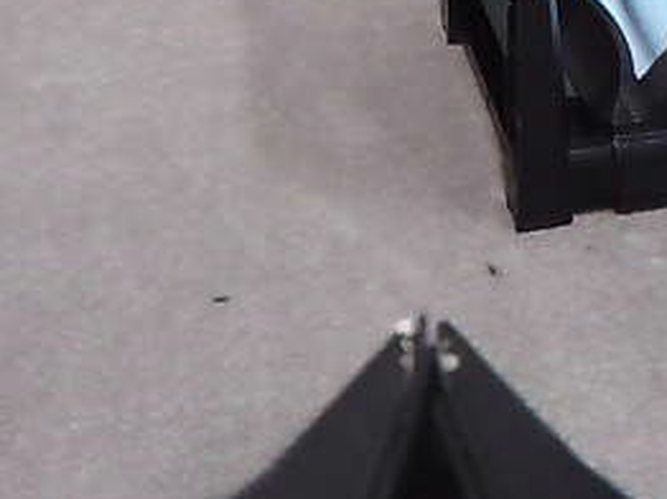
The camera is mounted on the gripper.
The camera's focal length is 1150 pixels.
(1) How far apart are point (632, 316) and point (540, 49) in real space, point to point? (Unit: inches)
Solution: Around 2.9 inches, point to point.
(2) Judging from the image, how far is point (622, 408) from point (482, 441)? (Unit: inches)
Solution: Roughly 7.2 inches in a straight line.
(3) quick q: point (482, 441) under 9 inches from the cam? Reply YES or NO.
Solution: YES
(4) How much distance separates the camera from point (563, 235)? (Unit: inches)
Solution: The camera is 12.7 inches from point (563, 235).
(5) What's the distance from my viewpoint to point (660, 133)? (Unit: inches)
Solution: It's about 12.5 inches away.
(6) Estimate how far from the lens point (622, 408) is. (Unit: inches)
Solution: It's about 10.8 inches away.
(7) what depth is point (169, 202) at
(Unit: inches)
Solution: Its depth is about 13.8 inches.
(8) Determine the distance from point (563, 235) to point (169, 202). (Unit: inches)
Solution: It comes to 4.6 inches.
